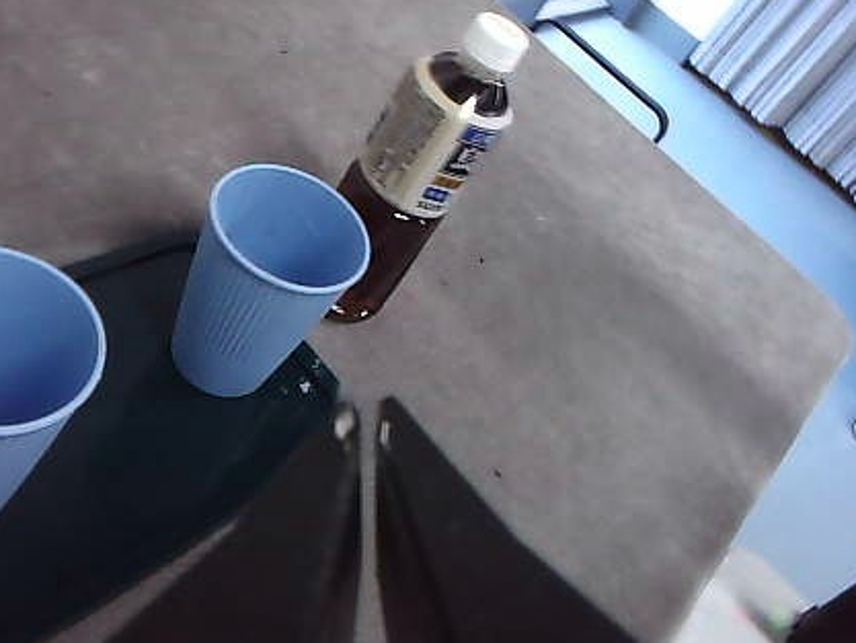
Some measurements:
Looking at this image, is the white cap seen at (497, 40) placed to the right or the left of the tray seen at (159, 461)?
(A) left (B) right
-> (B) right
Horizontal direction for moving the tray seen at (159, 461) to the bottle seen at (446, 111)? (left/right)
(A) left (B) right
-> (B) right
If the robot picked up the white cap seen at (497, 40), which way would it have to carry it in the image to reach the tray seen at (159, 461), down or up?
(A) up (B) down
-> (B) down
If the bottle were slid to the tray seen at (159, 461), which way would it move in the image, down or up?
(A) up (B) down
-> (B) down
